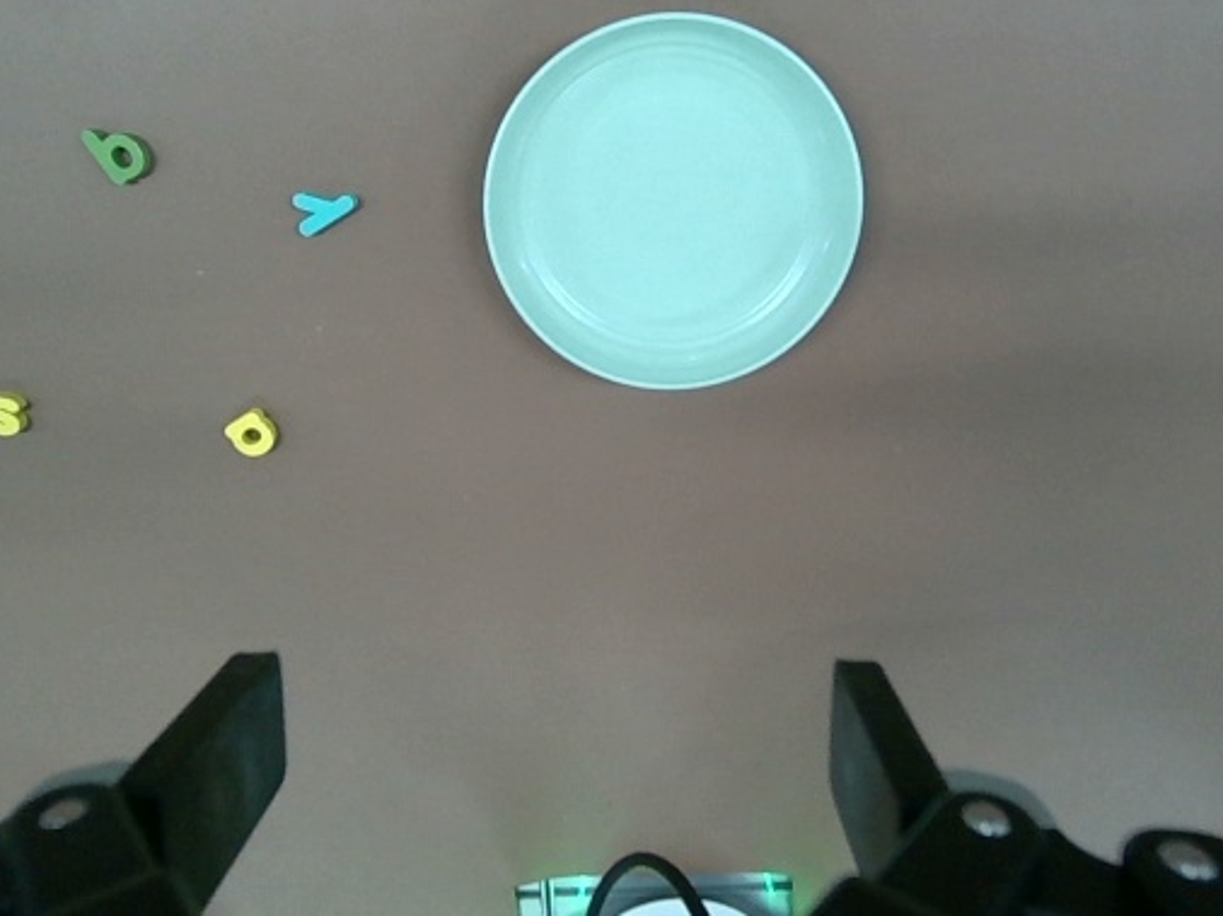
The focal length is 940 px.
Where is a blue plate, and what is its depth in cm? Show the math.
Location: (673, 204)
Opposite edges: (484, 200), (861, 200)
Size in pixels = 861 - 484 = 377 px
Actual size ≈ 19.7 cm
Distance from the camera = focal length * actual size / size in pixels = 940 * 19.7 / 377 = 49.1 cm
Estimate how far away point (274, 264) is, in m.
0.52
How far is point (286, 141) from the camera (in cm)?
50.3
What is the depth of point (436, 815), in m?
0.64
